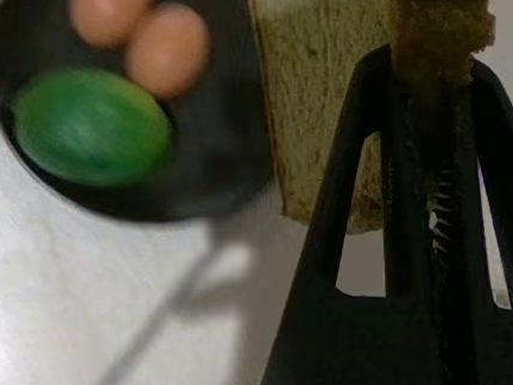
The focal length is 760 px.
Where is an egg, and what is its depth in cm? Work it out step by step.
Position in the image: (172, 44)
Endpoints: (137, 28), (202, 72)
Apparent size = √((202 − 137)² + (72 − 28)²) = 78 px
True size ≈ 4.3 cm
Depth = focal length × true size ÷ apparent size = 760 × 4.3 ÷ 78 = 41.9 cm
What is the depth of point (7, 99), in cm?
42.4
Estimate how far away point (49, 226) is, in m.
0.442
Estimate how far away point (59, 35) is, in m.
0.445
